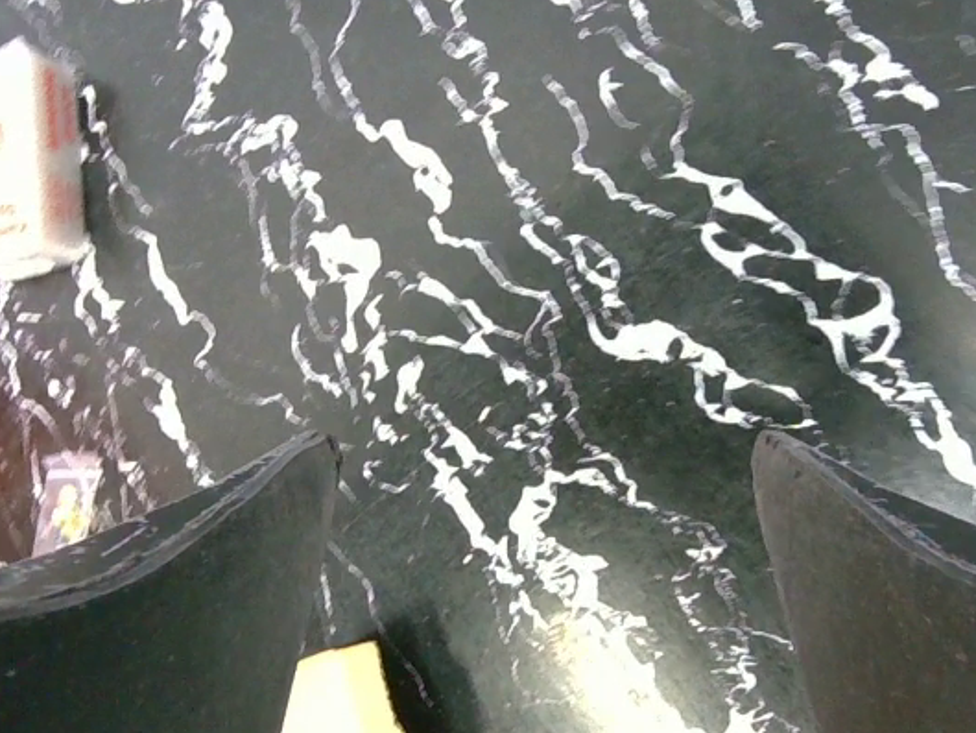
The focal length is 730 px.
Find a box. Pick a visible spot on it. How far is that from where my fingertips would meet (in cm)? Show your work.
Where the fingertips would meet: pixel (546, 455), depth ≈ 14.9 cm
Box: pixel (21, 200), depth ≈ 36.1 cm
Ahead = object depth − fingertip depth = 36.1 − 14.9 = 21.2 cm
Right of the fingertips ≈ -26.8 cm
Down from the fingertips ≈ -10.0 cm
Total distance = √(ahead² + right² + down²) = √(21.2² + (-26.8)² + (-10.0)²) = 35.6 cm
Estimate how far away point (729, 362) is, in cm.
26.6
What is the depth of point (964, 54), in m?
0.25
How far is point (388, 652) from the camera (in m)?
0.31
